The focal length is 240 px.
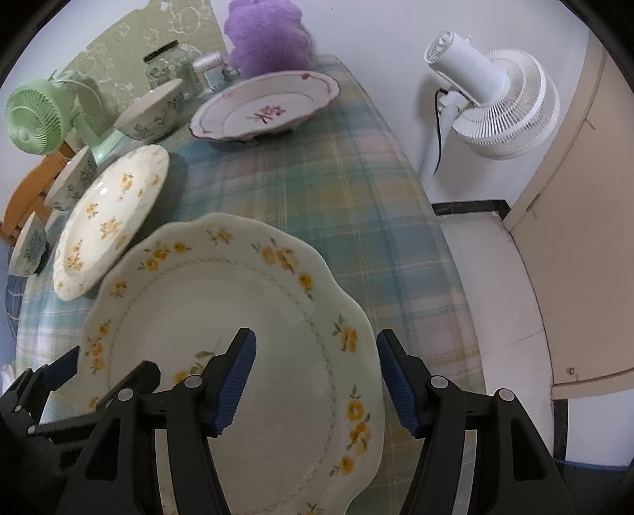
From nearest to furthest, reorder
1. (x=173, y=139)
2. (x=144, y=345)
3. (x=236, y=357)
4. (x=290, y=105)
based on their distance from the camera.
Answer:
1. (x=236, y=357)
2. (x=144, y=345)
3. (x=290, y=105)
4. (x=173, y=139)

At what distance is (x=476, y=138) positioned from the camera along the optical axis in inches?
13.31

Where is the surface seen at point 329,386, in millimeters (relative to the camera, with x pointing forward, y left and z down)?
(113, -7, 58)

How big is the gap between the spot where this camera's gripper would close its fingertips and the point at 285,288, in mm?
33

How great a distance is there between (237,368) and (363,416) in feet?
0.18

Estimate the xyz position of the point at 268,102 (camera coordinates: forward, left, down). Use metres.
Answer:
(0.258, 0.061, -0.221)

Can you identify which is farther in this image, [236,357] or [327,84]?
[327,84]

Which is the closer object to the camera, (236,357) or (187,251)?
(236,357)

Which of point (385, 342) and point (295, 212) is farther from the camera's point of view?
point (295, 212)

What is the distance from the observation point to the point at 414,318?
13.6 centimetres

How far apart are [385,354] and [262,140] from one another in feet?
0.76

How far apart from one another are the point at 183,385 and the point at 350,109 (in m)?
0.29

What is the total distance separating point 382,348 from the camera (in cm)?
9.9

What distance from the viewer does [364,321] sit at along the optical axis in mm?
99

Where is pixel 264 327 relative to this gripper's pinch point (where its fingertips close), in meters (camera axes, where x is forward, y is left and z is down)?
(0.006, 0.030, -0.005)

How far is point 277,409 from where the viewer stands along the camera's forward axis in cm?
11.6

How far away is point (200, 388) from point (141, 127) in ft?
1.15

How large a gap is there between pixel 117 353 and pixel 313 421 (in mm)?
151

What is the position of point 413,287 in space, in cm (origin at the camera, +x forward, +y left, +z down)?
(14.4, -6.1, 1.0)

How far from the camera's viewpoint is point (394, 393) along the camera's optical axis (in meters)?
0.08

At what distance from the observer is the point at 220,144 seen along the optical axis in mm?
239

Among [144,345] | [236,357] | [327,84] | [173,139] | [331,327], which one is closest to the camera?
[236,357]

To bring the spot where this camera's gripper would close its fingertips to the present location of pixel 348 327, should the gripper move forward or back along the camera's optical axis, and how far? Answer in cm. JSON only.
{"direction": "back", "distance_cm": 2.6}

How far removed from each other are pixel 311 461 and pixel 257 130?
0.794 ft

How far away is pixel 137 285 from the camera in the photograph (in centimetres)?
14.6

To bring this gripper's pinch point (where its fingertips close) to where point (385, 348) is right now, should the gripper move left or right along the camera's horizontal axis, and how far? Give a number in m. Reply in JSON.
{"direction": "right", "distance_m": 0.029}

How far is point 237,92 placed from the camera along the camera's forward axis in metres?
0.26
